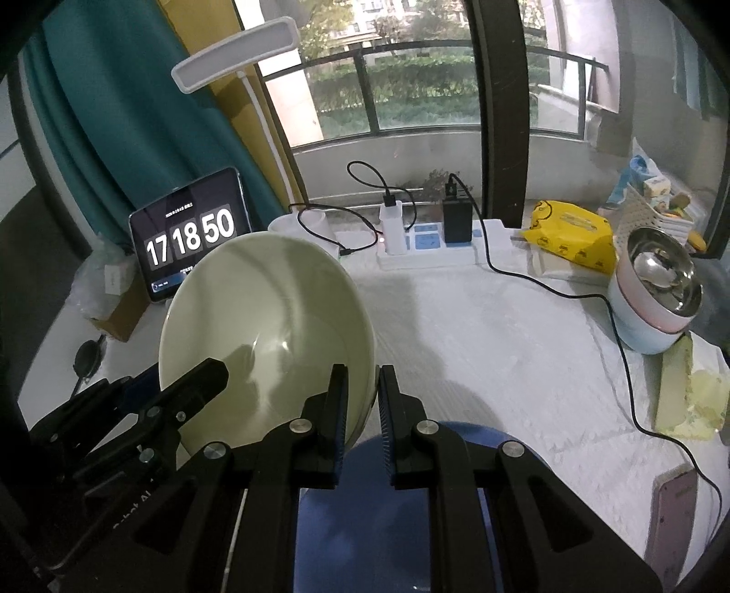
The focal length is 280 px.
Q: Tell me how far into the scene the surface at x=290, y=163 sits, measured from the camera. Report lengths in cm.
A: I'd say 39.7 cm.
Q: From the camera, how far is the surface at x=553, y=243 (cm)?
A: It's 29.3 cm away.
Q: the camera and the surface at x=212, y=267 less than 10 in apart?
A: Yes
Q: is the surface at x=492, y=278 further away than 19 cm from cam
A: Yes
